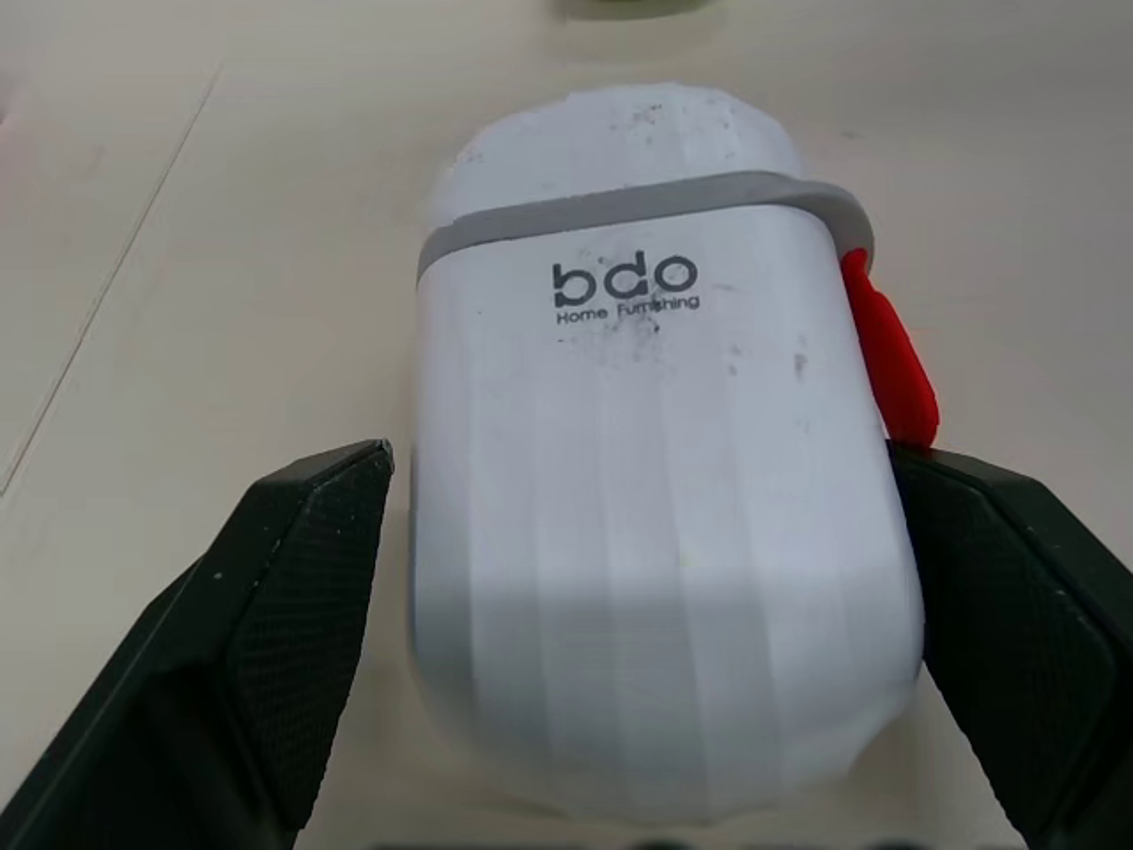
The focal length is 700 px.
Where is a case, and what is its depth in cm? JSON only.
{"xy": [655, 533], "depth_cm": 7.3}
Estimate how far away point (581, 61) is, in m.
0.172
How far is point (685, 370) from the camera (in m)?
0.081
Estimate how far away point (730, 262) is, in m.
0.088
